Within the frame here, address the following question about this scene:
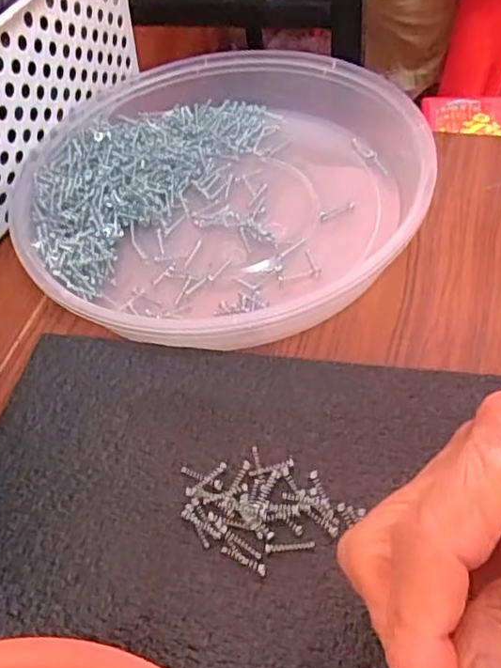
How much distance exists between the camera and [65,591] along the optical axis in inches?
9.59

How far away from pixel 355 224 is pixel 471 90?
2.038ft

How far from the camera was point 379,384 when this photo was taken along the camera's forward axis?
0.943 feet

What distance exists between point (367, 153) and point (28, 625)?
12.50 inches

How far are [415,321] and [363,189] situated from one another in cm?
9.9

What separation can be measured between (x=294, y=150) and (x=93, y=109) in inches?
5.42

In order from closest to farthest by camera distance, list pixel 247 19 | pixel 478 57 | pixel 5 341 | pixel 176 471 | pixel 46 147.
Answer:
pixel 176 471 < pixel 5 341 < pixel 46 147 < pixel 247 19 < pixel 478 57

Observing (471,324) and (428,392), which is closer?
(428,392)

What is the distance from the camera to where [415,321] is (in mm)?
318

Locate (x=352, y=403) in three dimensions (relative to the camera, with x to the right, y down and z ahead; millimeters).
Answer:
(46, 32, 283)

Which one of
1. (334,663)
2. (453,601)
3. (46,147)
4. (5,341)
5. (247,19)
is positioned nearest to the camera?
(453,601)

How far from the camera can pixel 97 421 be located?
292 mm

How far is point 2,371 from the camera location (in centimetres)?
33.2

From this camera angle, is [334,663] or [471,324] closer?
[334,663]

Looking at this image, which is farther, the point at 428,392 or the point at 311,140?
the point at 311,140

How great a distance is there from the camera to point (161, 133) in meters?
0.410

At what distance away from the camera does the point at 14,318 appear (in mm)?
353

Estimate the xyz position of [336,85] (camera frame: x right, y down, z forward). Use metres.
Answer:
(0.055, -0.161, 0.410)

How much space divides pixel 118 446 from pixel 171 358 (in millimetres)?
53

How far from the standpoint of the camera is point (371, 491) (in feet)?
0.842

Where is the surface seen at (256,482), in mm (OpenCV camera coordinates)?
(2, 63, 262)

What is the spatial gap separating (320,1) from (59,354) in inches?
17.75

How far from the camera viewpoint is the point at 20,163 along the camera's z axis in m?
0.377
